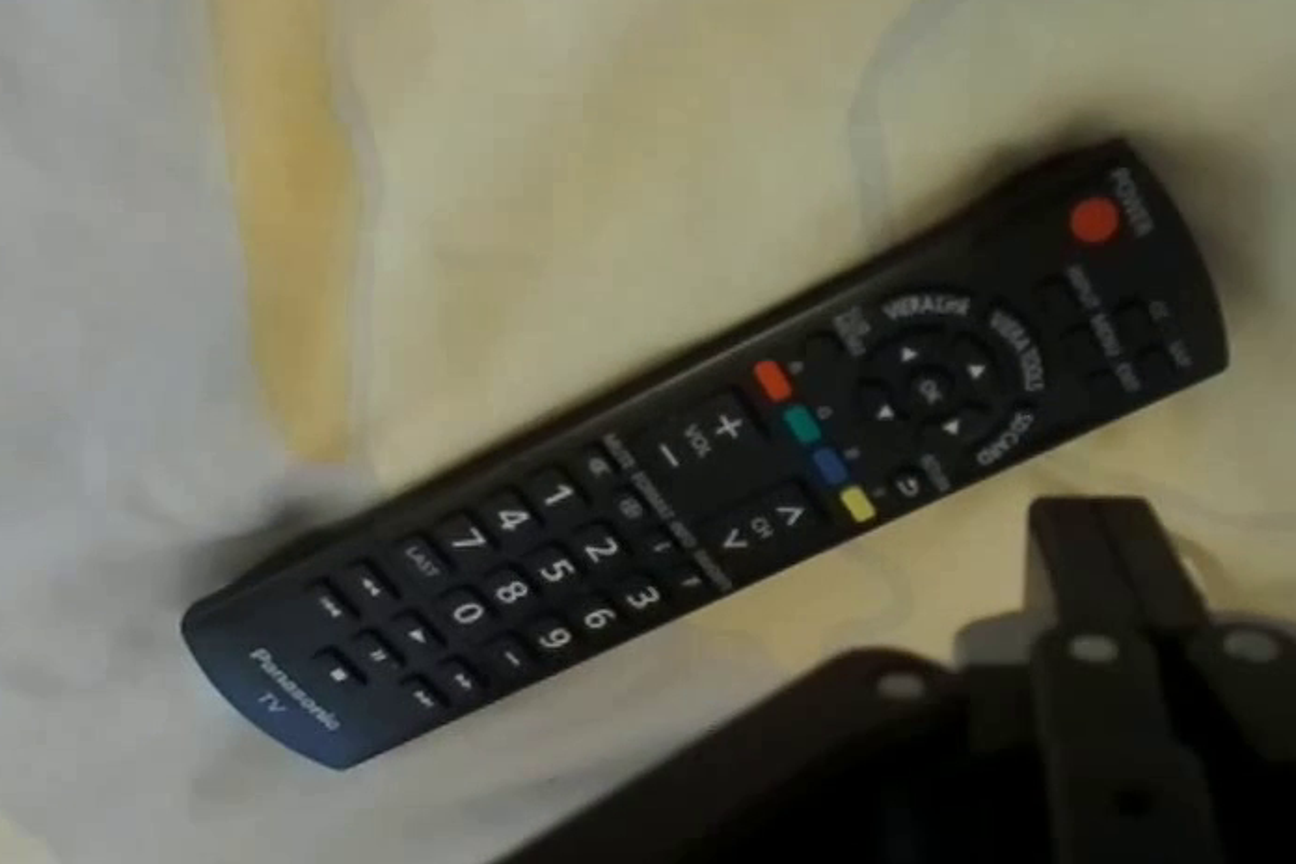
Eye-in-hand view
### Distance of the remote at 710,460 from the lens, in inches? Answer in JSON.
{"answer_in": 10}

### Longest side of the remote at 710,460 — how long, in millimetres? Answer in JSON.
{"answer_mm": 210}

